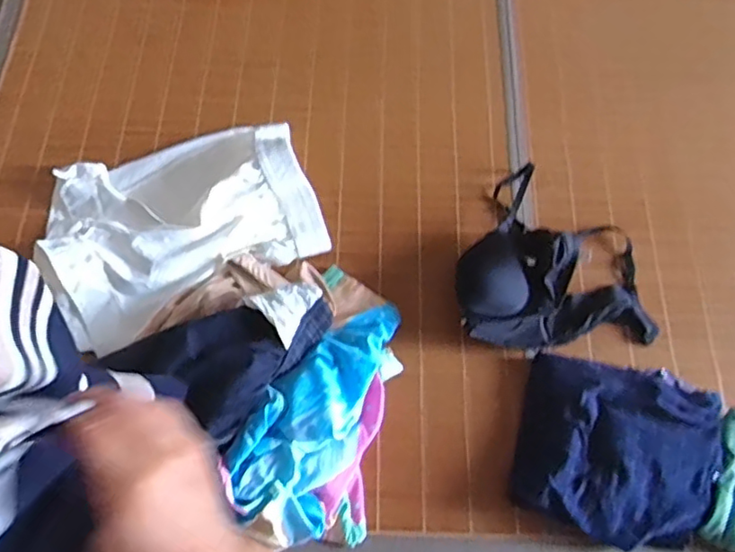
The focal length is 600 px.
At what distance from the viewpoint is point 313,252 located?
0.891 metres

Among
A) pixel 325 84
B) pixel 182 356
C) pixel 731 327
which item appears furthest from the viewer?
pixel 325 84

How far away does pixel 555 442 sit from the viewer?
2.522ft

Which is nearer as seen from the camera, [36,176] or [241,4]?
[36,176]

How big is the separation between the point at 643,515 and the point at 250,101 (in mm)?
849

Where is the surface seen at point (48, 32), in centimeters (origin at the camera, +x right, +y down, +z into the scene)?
(-55.0, -42.0, 103.7)

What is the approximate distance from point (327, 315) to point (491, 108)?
1.541 feet

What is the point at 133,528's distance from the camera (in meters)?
0.294

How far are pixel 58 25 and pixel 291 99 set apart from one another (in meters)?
0.431

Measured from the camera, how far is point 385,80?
102.8 cm

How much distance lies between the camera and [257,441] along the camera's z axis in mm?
732

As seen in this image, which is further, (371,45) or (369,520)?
(371,45)

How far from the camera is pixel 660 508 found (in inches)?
29.35

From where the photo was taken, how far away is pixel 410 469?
0.803m

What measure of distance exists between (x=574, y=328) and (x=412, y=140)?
38.8 cm

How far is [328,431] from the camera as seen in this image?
72.5 centimetres

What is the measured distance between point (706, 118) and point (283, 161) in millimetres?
735

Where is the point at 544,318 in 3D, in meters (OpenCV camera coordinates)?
(0.256, 0.062, 0.871)

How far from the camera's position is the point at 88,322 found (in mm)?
863

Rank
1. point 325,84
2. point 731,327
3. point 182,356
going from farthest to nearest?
1. point 325,84
2. point 731,327
3. point 182,356

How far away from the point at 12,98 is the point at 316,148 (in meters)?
0.504

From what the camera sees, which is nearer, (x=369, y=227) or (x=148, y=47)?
(x=369, y=227)

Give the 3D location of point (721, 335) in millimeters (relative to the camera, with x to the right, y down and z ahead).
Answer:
(537, 91, 912)
